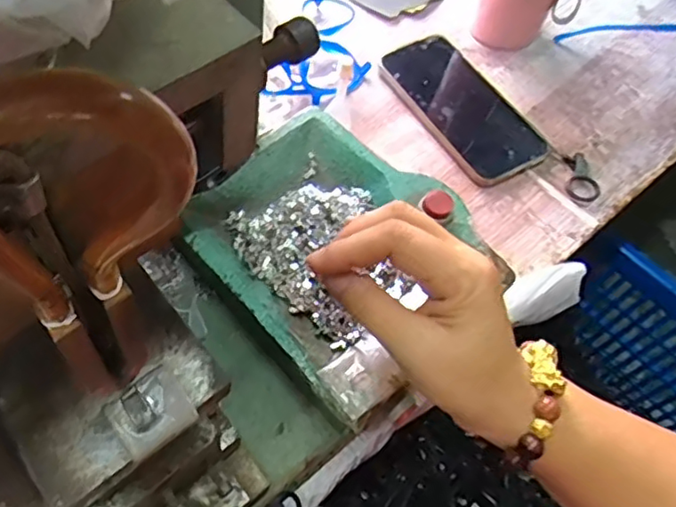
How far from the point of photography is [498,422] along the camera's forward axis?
1.063ft

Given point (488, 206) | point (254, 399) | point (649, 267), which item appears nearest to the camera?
point (254, 399)

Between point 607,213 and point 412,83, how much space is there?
7.63 inches

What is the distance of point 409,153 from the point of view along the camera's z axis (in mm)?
538

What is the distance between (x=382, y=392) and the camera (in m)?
0.35

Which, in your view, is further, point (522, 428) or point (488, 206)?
point (488, 206)

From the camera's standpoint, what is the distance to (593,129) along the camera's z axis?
57.6 centimetres

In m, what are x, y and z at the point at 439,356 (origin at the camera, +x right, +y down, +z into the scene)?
(0.046, 0.048, 0.305)

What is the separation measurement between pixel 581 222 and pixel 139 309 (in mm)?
395

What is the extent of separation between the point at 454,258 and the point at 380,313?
4.5 cm

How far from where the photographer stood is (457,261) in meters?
0.31

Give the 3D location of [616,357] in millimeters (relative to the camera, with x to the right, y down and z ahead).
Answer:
(440, 163, 1093)

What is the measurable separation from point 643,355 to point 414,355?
2.797 feet

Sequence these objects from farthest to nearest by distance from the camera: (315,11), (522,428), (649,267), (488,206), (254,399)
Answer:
(649,267)
(315,11)
(488,206)
(254,399)
(522,428)

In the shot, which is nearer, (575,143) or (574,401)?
(574,401)

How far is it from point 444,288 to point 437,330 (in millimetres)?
20

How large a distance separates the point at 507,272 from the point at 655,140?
0.27 metres

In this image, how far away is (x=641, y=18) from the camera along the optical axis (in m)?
0.67

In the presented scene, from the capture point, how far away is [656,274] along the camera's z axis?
0.92 metres

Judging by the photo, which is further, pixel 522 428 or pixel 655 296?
pixel 655 296

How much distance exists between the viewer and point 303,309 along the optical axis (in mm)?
382

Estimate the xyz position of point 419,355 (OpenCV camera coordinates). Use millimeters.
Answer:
(37, 48, 307)

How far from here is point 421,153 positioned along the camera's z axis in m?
0.53
